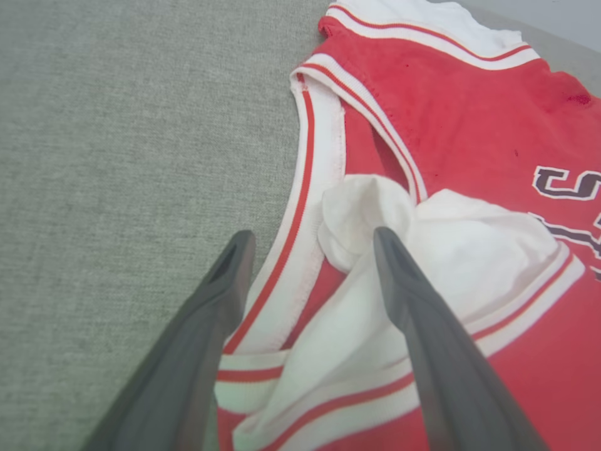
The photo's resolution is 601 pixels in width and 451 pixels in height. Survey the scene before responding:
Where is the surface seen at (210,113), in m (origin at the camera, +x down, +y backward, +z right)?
(-0.057, -0.158, -0.045)

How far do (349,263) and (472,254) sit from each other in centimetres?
5.0

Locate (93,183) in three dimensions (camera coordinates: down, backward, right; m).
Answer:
(-0.017, -0.133, -0.085)

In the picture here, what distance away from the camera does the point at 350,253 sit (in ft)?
0.413

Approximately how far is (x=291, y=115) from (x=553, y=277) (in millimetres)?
148

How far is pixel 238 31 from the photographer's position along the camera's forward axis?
190 millimetres

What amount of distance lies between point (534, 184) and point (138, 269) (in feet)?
0.705

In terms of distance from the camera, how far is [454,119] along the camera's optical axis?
0.593 feet

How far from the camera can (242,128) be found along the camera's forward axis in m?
0.157

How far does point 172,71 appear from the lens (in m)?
0.166

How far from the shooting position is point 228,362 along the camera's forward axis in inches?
4.50

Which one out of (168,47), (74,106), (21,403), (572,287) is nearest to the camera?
(21,403)

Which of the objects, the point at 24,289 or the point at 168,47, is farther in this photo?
the point at 168,47

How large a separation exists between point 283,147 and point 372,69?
0.259 feet

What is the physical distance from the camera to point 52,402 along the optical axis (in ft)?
0.339

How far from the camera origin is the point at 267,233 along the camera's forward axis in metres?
0.136

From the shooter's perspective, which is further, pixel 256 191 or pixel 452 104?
pixel 452 104

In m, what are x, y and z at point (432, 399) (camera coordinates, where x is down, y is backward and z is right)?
(0.036, -0.062, 0.027)

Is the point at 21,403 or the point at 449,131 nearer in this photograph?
the point at 21,403

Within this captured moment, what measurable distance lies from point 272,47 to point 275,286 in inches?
5.83

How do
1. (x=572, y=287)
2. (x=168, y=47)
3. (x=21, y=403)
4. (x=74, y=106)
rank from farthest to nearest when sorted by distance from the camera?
(x=168, y=47), (x=74, y=106), (x=572, y=287), (x=21, y=403)

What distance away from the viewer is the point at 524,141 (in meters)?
0.185

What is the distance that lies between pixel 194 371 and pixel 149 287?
6.5 cm
